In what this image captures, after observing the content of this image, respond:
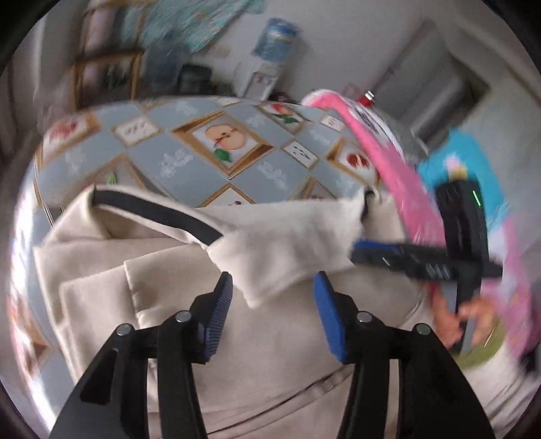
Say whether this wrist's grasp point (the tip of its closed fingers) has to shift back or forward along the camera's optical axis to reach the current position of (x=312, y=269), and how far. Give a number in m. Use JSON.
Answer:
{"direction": "forward", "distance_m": 0.062}

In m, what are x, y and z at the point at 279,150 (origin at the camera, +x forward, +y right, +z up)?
(0.347, 0.015, 0.135)

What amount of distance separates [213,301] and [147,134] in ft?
0.91

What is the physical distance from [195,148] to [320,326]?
27.6 centimetres

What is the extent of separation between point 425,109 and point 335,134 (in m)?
3.29

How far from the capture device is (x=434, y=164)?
67.6 cm

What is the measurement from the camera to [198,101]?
13.18 inches

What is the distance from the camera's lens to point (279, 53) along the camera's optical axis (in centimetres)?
118.2

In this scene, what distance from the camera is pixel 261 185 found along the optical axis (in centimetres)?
28.0

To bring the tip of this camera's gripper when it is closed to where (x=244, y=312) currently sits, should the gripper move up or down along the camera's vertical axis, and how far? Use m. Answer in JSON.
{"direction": "down", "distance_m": 0.041}

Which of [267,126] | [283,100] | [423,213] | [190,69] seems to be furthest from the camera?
[283,100]

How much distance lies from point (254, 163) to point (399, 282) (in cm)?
28.2

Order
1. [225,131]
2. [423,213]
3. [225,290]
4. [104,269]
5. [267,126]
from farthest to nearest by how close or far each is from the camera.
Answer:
1. [423,213]
2. [267,126]
3. [225,131]
4. [104,269]
5. [225,290]

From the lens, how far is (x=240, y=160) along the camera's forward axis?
0.29 metres

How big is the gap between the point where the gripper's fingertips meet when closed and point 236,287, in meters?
0.06

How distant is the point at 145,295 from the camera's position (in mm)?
134

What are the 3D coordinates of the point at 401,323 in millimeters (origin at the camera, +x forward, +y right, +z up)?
(224, 180, -132)

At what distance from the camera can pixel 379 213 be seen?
32.6cm

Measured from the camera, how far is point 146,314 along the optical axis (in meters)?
0.12

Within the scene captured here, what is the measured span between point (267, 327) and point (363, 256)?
0.372 ft

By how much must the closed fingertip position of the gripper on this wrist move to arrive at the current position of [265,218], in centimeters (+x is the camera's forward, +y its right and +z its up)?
(7.1, -0.5, 4.3)

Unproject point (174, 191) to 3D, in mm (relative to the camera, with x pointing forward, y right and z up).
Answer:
(219, -110, 41)

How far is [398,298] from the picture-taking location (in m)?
0.24

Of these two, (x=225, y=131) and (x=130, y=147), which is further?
(x=225, y=131)

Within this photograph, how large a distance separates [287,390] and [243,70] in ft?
6.11

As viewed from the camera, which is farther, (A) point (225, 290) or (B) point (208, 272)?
(B) point (208, 272)

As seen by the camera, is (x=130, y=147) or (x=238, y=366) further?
(x=130, y=147)
